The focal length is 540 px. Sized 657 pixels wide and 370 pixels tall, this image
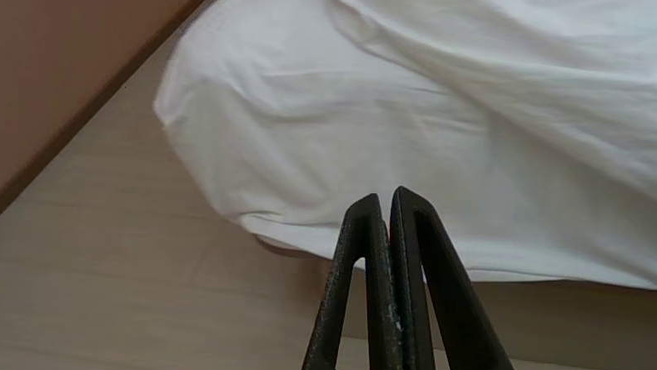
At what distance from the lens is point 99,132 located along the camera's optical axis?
5.214 ft

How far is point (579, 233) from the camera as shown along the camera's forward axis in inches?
24.99

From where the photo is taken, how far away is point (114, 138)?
1562 mm

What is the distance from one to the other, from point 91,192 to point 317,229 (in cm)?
87.1

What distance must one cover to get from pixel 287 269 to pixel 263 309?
10.6cm

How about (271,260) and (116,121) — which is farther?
(116,121)

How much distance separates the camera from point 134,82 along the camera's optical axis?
70.96 inches

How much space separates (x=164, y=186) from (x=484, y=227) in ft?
3.036

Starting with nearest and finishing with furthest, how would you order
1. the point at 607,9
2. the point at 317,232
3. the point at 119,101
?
the point at 607,9
the point at 317,232
the point at 119,101

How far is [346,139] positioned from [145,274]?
0.685 m

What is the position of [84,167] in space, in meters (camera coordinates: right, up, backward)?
(-0.648, 0.043, -1.464)

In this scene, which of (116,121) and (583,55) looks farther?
(116,121)

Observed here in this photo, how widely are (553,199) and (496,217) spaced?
0.236 ft

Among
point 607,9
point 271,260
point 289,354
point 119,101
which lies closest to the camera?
point 607,9

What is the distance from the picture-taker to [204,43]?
2.275ft

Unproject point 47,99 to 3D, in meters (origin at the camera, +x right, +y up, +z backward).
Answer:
(-0.753, 0.226, -1.494)

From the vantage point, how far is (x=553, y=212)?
63.5 cm

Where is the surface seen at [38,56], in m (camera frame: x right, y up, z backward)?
(-0.754, 0.332, -1.457)

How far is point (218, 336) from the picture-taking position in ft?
3.326

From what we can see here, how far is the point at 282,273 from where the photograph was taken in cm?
112.1

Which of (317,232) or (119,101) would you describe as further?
(119,101)

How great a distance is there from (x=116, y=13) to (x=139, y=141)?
1.629ft

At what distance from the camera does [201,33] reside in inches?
27.61
